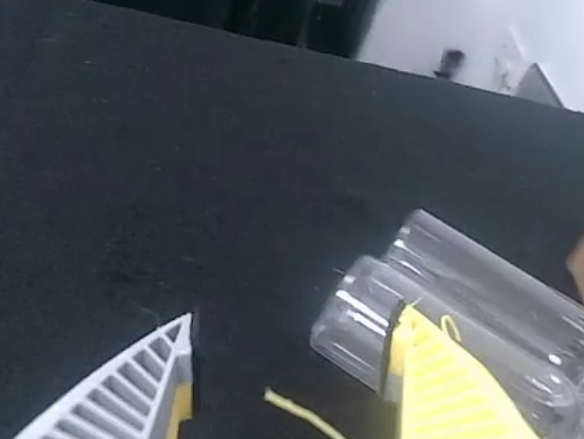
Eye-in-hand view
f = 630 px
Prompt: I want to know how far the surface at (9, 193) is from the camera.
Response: Estimated at 27.2 centimeters.

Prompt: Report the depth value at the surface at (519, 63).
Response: That's 148.3 centimeters.

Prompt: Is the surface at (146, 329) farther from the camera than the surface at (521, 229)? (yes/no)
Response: no

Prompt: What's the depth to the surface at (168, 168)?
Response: Maybe 31.1 centimeters.

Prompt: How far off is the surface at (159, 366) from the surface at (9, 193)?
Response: Estimated: 19.4 centimeters.

